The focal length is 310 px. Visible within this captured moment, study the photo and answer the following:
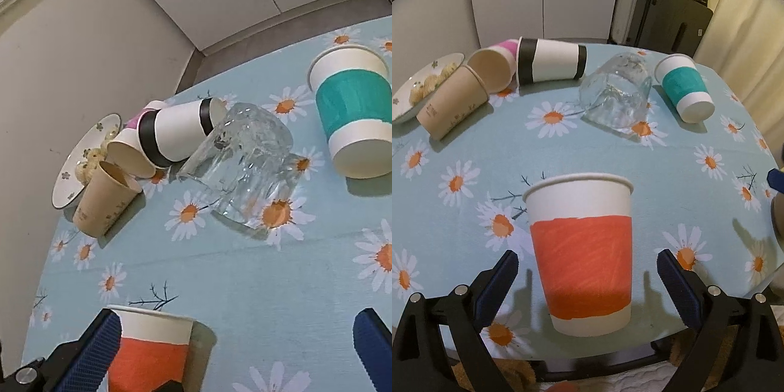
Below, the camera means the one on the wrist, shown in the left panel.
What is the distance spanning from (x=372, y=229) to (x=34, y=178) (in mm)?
874

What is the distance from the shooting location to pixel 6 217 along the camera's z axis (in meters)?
0.725

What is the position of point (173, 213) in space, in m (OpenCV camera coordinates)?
(-0.026, 0.020, 0.348)

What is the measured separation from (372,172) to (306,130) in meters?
0.098

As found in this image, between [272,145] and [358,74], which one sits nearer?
[358,74]

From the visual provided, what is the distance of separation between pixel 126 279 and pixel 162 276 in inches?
2.39

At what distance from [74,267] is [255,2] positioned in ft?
4.770

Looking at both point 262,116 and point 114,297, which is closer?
point 262,116

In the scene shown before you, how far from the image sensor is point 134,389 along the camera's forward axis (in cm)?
19.0

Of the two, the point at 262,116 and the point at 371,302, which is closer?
the point at 371,302

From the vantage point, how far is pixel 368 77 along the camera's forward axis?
0.632 feet

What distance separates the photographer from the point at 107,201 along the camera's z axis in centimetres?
38.3

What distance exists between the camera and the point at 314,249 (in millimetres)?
218

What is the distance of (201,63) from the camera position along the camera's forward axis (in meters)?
1.599

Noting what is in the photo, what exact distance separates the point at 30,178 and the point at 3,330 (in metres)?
0.430

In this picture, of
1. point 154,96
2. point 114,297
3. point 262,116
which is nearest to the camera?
point 262,116

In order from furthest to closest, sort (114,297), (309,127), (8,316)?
(8,316) > (114,297) > (309,127)

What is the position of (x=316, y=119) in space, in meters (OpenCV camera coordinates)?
(0.118, -0.079, 0.287)

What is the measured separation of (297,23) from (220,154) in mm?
1355

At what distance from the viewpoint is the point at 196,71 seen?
156.5 centimetres

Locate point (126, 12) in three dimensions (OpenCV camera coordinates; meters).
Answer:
(-0.349, -0.869, 1.247)

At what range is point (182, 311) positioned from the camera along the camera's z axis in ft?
0.877

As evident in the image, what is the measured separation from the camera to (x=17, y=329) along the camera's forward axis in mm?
662
